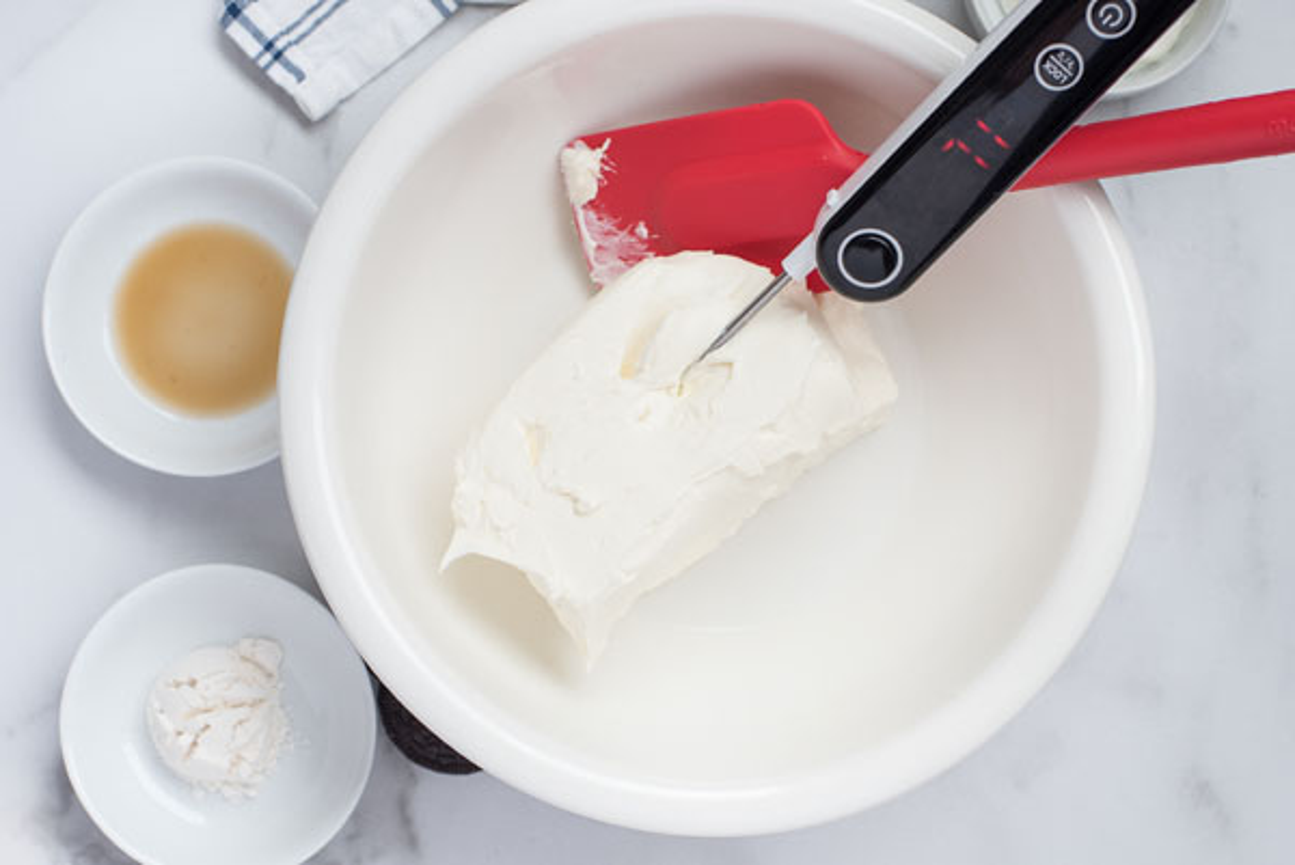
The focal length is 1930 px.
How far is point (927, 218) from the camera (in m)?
0.47
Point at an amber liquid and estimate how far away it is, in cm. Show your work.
Pixel: (203, 318)
Opposite edges: (191, 413), (216, 225)
Size in the image = √((216 − 191)² + (413 − 225)²) = 190 px
Physical size ≈ 5.6 cm
Depth = focal length × physical size ÷ size in the image = 1930 × 5.6 ÷ 190 = 56.9 cm
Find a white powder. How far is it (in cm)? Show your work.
Pixel: (221, 717)
Opposite edges: (206, 788), (238, 641)
Size in the image = √((238 − 206)² + (788 − 641)²) = 150 px
Physical size ≈ 4.4 cm
Depth = focal length × physical size ÷ size in the image = 1930 × 4.4 ÷ 150 = 56.6 cm
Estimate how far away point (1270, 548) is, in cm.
59.1
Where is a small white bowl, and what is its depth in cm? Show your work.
Pixel: (98, 294)
Opposite edges: (134, 460), (188, 158)
Size in the image = √((188 − 134)² + (460 − 158)²) = 307 px
Physical size ≈ 8.9 cm
Depth = focal length × physical size ÷ size in the image = 1930 × 8.9 ÷ 307 = 56.0 cm
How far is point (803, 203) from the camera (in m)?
0.52
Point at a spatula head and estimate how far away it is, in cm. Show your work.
Pixel: (706, 184)
Opposite edges: (575, 210), (862, 156)
Size in the image = √((862 − 575)² + (210 − 156)²) = 292 px
Physical size ≈ 7.9 cm
Depth = focal length × physical size ÷ size in the image = 1930 × 7.9 ÷ 292 = 52.2 cm
